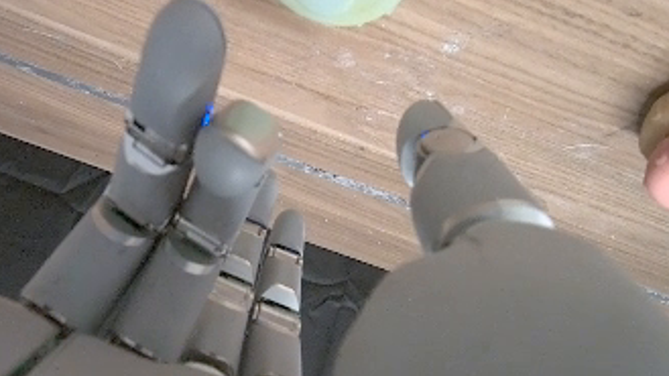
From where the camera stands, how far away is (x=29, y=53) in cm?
33.3

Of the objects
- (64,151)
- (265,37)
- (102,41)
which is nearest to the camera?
(265,37)

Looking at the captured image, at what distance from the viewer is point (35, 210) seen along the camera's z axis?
54.2 centimetres

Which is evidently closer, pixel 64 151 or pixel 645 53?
pixel 645 53

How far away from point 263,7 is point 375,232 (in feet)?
1.11

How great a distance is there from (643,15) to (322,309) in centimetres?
50.7

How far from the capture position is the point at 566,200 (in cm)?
35.4

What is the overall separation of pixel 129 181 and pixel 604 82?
0.724 feet

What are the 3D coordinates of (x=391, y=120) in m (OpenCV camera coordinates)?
(0.033, -0.037, 0.308)

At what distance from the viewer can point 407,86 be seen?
0.27 m

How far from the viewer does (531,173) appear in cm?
33.0

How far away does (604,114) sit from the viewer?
0.26m

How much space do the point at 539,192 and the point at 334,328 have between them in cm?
36.8

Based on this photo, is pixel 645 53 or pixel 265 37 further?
pixel 265 37

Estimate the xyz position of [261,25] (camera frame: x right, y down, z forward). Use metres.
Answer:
(-0.041, -0.078, 0.249)

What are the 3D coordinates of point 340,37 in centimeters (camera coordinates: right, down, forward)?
(0.0, -6.8, 24.6)

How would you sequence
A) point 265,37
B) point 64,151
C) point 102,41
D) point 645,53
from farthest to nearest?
point 64,151
point 102,41
point 265,37
point 645,53

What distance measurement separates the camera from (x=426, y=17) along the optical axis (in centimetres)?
22.4

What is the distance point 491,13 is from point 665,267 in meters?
0.31

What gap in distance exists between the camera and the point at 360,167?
1.251ft

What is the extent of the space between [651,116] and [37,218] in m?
0.61

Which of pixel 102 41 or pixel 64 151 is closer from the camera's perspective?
pixel 102 41

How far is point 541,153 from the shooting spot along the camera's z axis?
1.003ft
